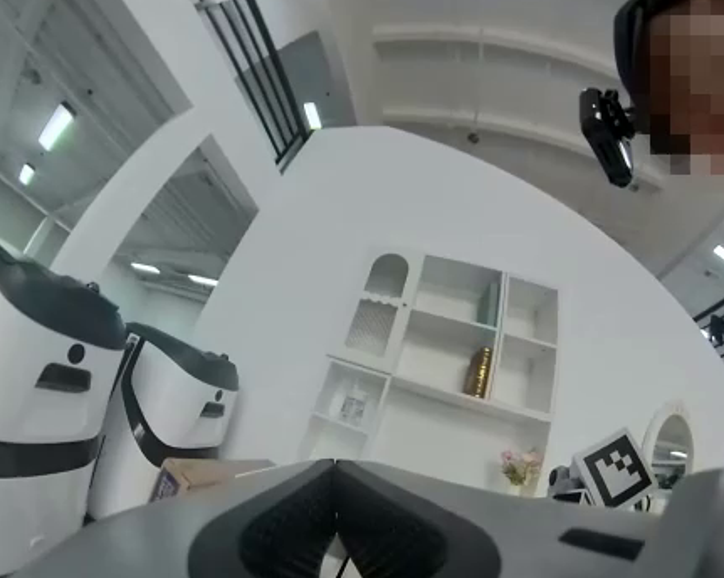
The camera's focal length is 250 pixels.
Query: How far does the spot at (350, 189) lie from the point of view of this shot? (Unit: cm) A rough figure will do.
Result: 206
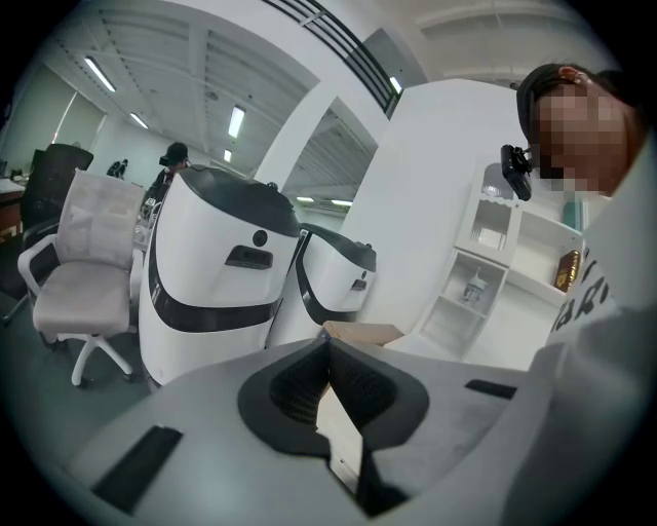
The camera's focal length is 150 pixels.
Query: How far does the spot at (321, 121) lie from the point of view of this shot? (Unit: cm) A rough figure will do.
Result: 160
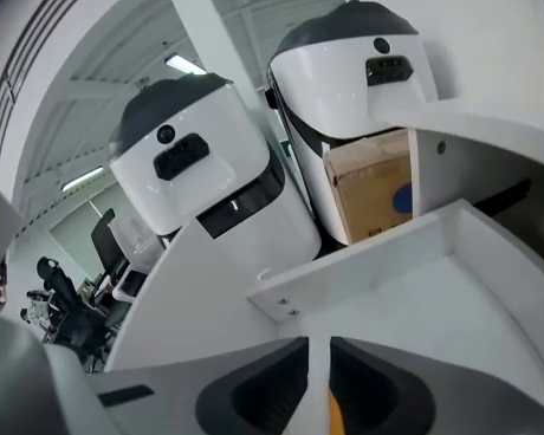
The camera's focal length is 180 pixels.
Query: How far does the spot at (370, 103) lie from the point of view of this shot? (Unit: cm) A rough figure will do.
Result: 43
